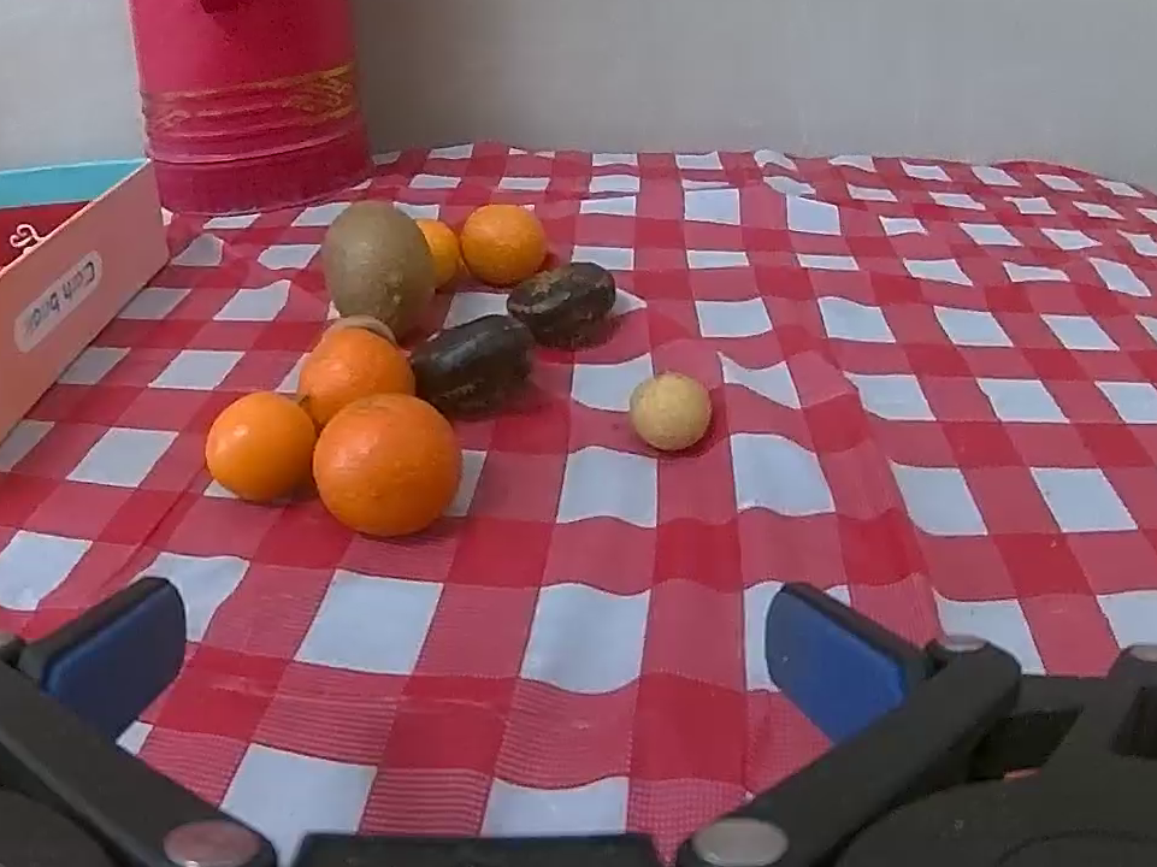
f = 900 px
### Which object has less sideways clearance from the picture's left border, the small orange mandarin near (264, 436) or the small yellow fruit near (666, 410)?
The small orange mandarin

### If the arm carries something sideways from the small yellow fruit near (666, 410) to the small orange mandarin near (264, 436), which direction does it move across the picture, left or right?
Left

